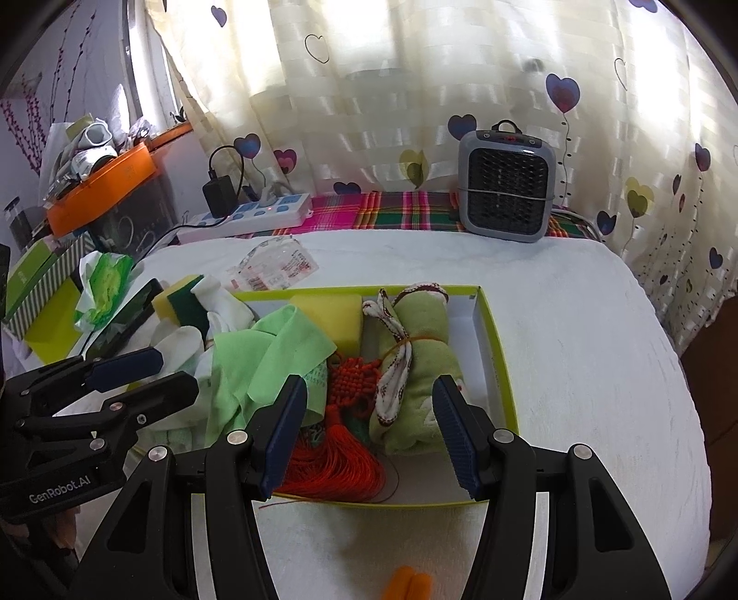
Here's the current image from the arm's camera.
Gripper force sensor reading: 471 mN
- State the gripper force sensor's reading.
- 471 mN
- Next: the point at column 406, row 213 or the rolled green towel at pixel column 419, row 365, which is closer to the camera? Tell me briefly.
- The rolled green towel at pixel column 419, row 365 is nearer the lens.
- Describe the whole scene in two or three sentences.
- A white-covered table holds a shallow box with a yellow-green rim, containing cloths, a rolled green bundle tied with cord and a red tassel. Black gripper fingers reach in from the bottom and left edges. Behind the table are a small grey appliance, a power strip and pale curtains decorated with hearts.
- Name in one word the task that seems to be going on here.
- Sorting
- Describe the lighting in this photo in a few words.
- Bright backlight through the curtains
